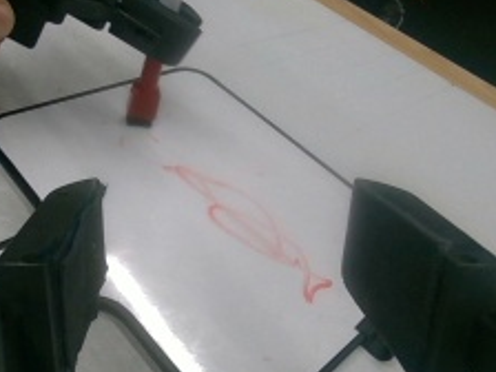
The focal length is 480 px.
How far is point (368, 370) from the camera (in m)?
0.201
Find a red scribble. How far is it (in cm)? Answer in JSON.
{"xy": [244, 220], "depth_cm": 24.3}
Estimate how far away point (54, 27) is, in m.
0.347
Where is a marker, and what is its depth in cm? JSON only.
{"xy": [145, 94], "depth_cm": 26.4}
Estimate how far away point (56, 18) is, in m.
0.214
